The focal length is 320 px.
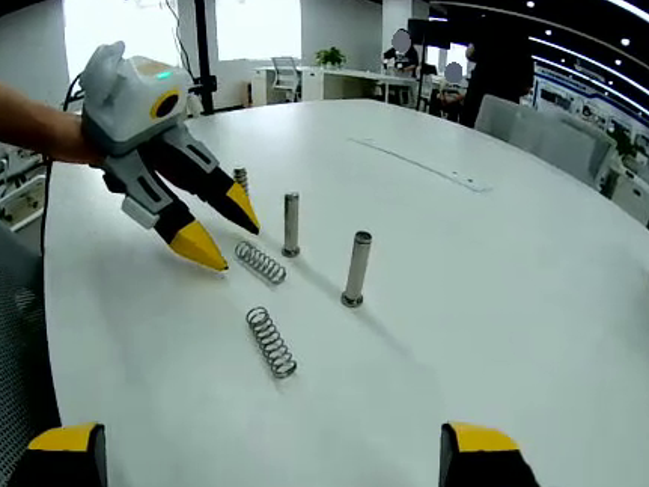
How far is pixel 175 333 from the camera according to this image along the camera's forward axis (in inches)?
7.72

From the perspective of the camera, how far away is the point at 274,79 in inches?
163.71

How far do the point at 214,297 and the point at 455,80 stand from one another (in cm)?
429.1

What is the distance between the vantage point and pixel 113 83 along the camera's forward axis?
160 millimetres

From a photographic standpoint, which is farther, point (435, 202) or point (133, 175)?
point (435, 202)

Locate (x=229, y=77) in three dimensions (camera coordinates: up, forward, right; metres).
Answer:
(2.564, 4.217, -1.326)

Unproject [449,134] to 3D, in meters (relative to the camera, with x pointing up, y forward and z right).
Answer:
(0.311, 0.820, 0.360)

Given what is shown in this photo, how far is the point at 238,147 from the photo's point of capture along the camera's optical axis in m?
0.563

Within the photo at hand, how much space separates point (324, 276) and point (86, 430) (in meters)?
0.210

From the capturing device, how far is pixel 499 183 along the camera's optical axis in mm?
529

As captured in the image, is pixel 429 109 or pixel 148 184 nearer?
pixel 148 184

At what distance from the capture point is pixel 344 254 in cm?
29.2

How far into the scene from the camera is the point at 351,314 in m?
0.229

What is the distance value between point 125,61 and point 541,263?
1.468ft

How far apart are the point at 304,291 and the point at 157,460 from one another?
16.1 centimetres

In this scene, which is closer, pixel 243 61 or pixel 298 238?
pixel 298 238

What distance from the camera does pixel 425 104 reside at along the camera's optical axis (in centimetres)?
383.0

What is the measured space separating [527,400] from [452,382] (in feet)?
0.210

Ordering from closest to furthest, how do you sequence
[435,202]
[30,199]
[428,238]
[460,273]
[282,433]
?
[282,433]
[460,273]
[428,238]
[435,202]
[30,199]

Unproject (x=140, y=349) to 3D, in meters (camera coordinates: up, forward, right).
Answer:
(-0.070, 0.180, -0.123)

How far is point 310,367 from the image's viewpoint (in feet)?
0.612

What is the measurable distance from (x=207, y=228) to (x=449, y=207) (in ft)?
1.000

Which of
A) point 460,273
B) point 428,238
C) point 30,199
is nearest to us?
point 460,273
